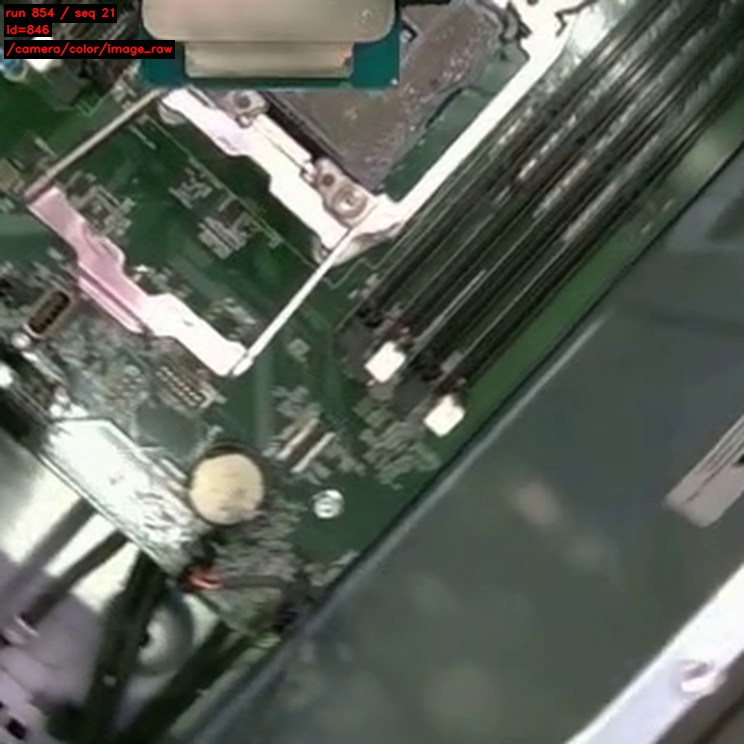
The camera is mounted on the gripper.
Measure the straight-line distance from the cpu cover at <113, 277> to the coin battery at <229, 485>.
Best guess: 0.064 m.

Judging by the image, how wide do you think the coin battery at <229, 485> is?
Maybe 0.021 m.

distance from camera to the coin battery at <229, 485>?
Maybe 0.242 m.

